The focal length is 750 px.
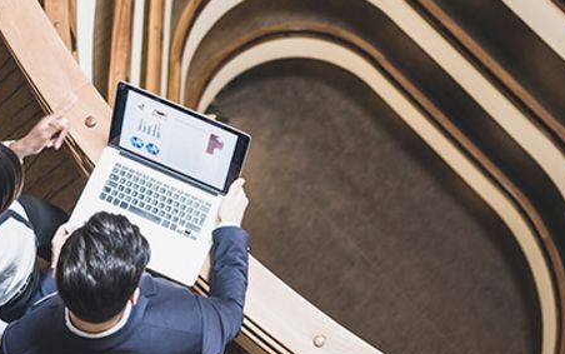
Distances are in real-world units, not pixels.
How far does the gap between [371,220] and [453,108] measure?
4.45 feet

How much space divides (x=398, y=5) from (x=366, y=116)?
1345 millimetres

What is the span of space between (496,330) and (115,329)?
5.69 meters

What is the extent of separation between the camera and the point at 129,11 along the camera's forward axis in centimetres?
425

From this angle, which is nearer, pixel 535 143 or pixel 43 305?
pixel 43 305

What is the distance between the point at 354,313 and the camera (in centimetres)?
691

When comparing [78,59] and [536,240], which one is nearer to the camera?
[78,59]

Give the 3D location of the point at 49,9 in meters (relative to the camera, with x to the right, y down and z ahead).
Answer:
(-0.96, -0.69, 3.10)

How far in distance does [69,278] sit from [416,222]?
18.9ft

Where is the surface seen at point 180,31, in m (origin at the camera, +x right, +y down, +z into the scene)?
(-0.79, -1.13, 5.86)

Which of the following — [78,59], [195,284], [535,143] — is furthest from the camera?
[535,143]

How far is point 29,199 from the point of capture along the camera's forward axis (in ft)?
8.62

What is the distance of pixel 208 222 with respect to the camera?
265 cm

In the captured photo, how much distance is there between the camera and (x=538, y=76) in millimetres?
6365

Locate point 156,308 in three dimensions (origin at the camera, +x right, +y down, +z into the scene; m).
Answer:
(-0.35, 0.37, 2.13)

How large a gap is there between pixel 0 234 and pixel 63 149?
962mm

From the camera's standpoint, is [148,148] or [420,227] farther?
[420,227]

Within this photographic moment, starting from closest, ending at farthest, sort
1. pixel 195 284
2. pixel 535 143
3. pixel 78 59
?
pixel 195 284
pixel 78 59
pixel 535 143

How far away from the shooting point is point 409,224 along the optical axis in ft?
24.0

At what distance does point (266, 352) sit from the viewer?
2.48 meters

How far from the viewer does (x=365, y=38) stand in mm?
7436

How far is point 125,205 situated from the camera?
2652mm

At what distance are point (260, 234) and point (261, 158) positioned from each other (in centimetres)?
79
